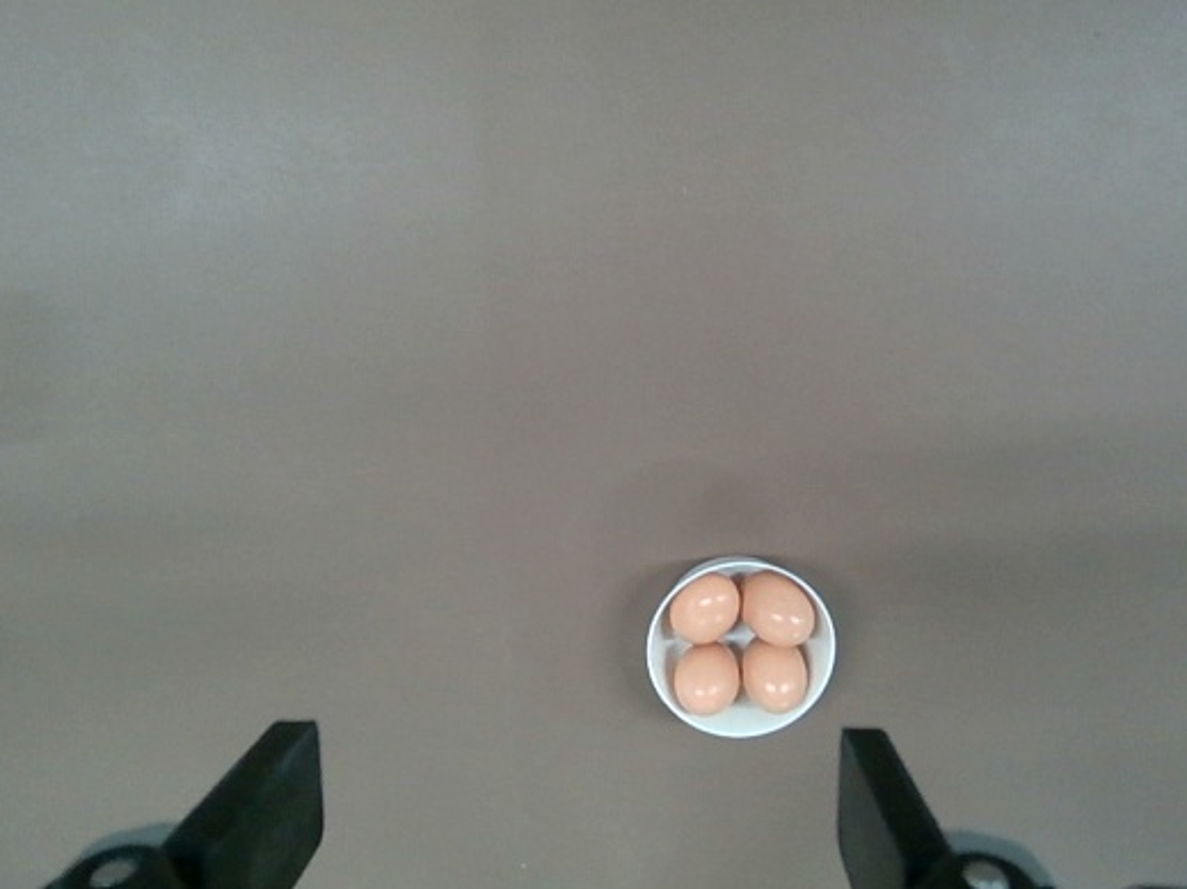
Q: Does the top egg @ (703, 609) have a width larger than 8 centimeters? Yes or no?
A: no
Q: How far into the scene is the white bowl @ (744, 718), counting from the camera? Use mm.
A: 563
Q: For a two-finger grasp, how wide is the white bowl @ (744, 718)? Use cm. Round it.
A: 12
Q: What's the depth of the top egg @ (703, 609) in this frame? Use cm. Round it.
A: 55
